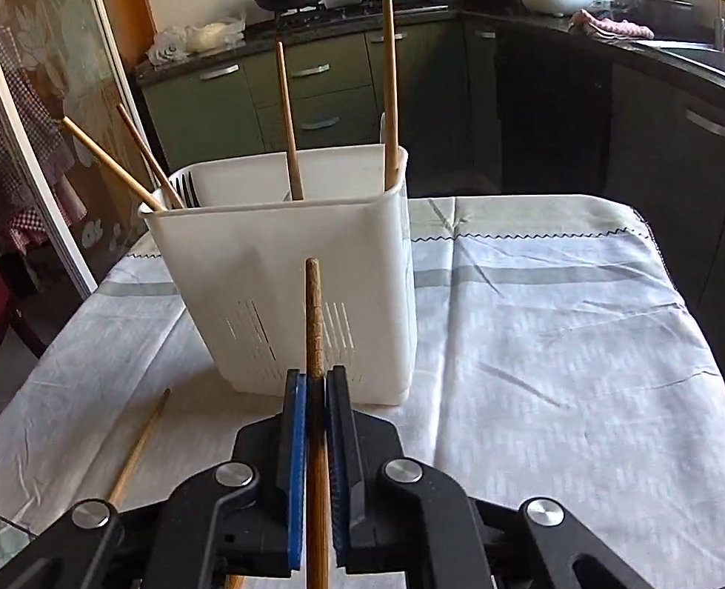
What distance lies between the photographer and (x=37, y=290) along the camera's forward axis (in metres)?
1.825

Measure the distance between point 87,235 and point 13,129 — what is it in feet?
1.201

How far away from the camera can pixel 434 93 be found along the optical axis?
1703mm

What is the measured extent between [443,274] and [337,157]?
0.183 meters

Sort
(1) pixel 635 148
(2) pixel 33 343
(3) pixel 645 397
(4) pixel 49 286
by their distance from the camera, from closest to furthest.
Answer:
1. (3) pixel 645 397
2. (1) pixel 635 148
3. (2) pixel 33 343
4. (4) pixel 49 286

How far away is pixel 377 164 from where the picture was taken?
243 millimetres

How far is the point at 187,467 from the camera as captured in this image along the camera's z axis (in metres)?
0.277

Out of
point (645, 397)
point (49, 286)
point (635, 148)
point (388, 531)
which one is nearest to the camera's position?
point (388, 531)

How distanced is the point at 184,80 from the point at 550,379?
1647 millimetres

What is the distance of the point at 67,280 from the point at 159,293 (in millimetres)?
1857

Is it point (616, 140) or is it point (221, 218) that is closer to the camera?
point (221, 218)

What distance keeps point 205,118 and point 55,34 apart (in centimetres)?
75.0

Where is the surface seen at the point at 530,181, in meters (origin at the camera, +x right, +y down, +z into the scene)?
(0.586, -0.378, 1.468)

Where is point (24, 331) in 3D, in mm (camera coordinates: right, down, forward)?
(-1033, 127, 1123)

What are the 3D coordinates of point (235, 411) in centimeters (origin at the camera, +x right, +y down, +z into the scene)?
(-9.0, 8.5, 31.1)

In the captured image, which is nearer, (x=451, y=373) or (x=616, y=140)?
(x=451, y=373)

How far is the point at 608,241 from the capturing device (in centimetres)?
40.2

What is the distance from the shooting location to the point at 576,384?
0.288 metres

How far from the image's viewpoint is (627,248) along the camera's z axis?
387 mm

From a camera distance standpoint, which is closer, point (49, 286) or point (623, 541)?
point (623, 541)

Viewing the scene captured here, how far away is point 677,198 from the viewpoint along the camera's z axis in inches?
30.78

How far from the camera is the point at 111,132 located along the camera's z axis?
1.212m

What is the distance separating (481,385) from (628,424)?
0.354 feet
